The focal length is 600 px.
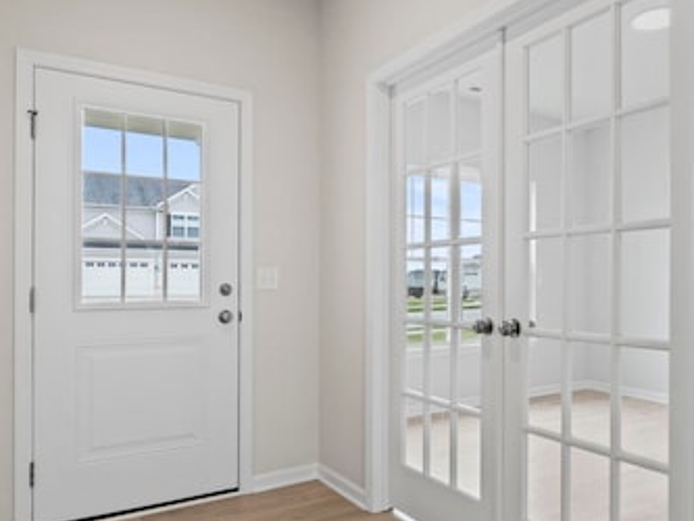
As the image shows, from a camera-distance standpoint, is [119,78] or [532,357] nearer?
[532,357]

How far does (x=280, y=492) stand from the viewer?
3.17m

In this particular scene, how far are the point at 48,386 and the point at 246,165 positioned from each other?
1421 millimetres

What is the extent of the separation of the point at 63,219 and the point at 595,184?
2321mm

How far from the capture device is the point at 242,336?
323 cm

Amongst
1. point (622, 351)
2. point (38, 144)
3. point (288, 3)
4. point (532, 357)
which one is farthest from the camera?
point (288, 3)

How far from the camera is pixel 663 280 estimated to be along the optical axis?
1627 millimetres

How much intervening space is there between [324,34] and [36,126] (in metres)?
1.56

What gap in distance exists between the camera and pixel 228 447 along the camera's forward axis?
3170mm

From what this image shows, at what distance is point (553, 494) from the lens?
1.96 m

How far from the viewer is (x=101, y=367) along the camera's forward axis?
2936mm

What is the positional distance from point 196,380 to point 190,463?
424 millimetres

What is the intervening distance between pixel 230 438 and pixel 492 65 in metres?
2.24

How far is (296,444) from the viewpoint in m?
3.35

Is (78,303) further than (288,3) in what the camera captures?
No

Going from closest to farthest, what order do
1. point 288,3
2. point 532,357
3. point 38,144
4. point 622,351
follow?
point 622,351
point 532,357
point 38,144
point 288,3

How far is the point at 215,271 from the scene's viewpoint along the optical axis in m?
3.18

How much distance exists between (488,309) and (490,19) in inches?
42.6

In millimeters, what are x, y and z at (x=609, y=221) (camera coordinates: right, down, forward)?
(814, -117, 1765)

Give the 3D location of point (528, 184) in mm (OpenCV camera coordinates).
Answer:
(665, -273, 2117)

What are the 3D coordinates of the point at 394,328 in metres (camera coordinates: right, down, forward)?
(0.25, 0.34, 2.89)

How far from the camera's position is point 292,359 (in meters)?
3.37

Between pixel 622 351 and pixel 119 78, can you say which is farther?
pixel 119 78
